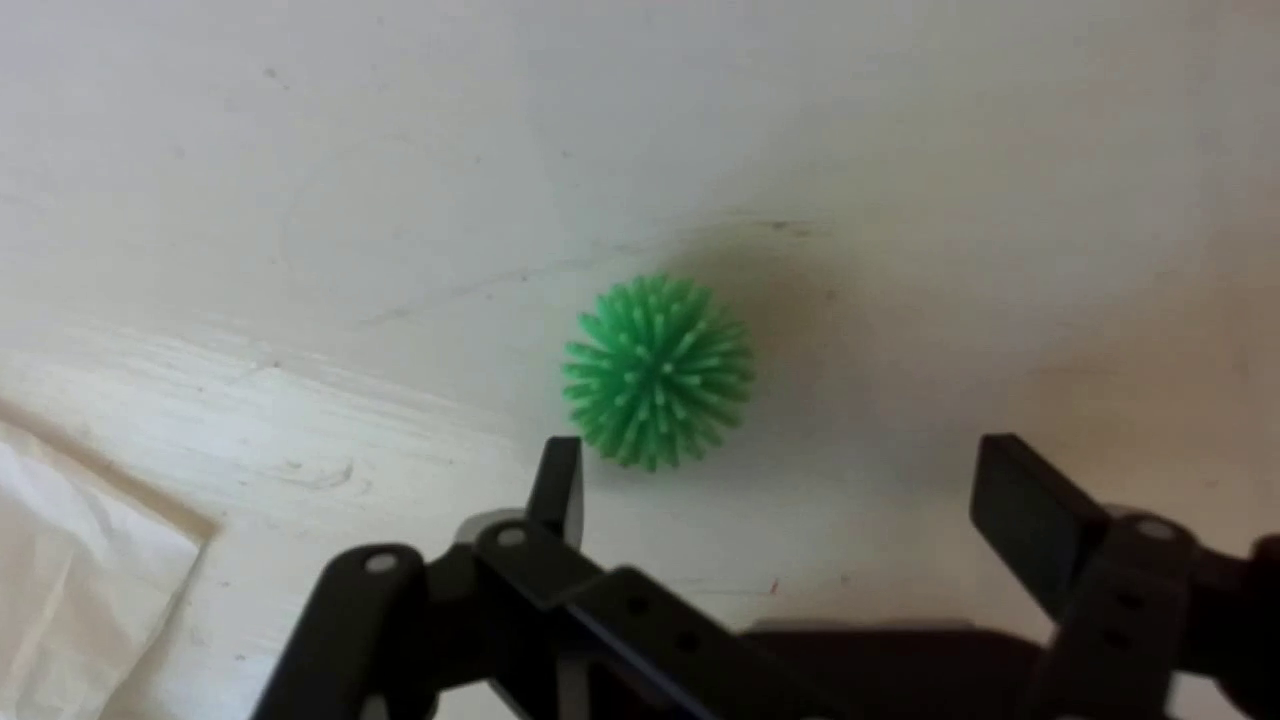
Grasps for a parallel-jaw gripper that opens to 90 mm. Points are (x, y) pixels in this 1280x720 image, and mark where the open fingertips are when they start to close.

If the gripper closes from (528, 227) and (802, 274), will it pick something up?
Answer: No

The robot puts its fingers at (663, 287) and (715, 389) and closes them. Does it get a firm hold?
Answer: No

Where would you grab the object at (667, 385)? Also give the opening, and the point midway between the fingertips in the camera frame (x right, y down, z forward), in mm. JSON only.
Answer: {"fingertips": [[522, 351], [792, 372]], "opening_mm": 59, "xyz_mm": [2, -1, 160]}

